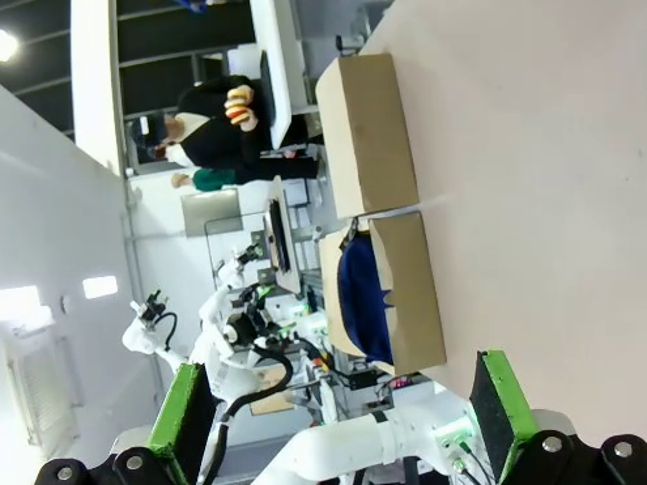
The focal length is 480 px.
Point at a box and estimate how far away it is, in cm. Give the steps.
Position in the image: (357, 90)
Edge pixels: (351, 56), (379, 211)
Size in pixels = √((379 - 351)² + (211 - 56)²) = 158 px
True size ≈ 24.0 cm
Distance = focal length · true size / size in pixels = 480 · 24.0 / 158 = 72.9 cm
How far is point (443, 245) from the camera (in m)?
0.651
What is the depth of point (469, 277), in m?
0.585
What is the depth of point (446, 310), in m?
0.676
